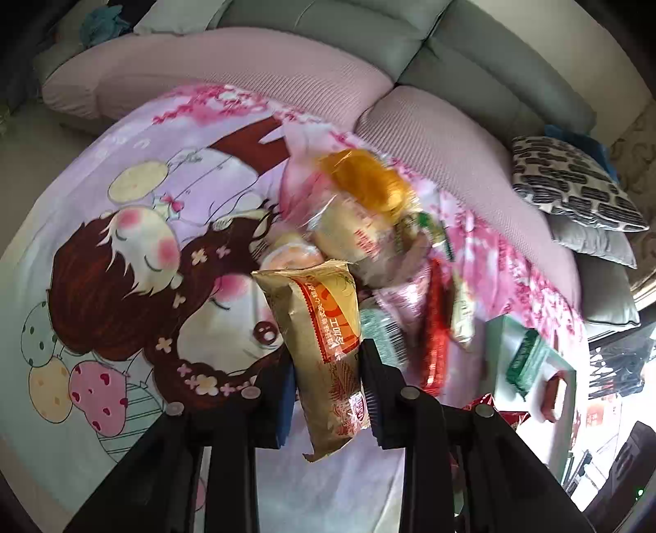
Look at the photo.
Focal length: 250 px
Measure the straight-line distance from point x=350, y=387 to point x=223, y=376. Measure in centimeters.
10.7 cm
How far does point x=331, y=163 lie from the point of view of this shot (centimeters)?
24.0 cm
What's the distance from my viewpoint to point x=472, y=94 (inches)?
21.9 in
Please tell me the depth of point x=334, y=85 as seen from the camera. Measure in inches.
16.4 in
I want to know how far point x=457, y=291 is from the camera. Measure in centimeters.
19.4 cm
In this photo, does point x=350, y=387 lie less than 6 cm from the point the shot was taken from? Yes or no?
no
